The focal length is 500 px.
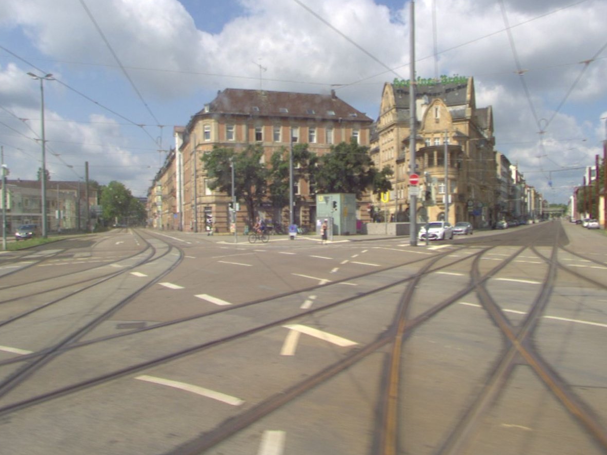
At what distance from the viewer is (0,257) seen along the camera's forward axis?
72.5 feet

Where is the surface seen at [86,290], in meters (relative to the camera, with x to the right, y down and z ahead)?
(-4.86, 1.36, 11.08)

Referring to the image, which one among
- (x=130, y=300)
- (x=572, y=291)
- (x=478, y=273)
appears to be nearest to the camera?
(x=130, y=300)

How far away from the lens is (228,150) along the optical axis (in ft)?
206

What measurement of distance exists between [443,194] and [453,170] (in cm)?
381

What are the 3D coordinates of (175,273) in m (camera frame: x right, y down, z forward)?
(-3.79, 1.30, 14.69)

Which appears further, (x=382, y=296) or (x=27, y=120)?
(x=27, y=120)

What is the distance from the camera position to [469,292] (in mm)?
10434

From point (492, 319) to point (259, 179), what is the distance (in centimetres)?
5246

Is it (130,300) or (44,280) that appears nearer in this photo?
(130,300)

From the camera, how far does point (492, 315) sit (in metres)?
8.07

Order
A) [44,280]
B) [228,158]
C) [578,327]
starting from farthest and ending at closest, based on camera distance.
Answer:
[228,158], [44,280], [578,327]

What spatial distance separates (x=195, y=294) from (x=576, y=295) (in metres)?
7.42

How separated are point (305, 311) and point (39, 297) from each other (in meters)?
5.76

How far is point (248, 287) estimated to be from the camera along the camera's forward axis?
37.2 ft

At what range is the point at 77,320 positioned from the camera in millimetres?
7629

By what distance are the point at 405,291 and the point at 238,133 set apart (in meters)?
59.7

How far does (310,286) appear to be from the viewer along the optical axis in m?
11.7

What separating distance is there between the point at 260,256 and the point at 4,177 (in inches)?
702

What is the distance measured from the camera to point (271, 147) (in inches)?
2736

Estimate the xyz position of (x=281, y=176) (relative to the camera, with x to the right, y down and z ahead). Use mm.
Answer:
(-2897, -6221, 63661)

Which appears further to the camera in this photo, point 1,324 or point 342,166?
point 342,166

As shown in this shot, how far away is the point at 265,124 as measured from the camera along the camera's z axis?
69.2 metres
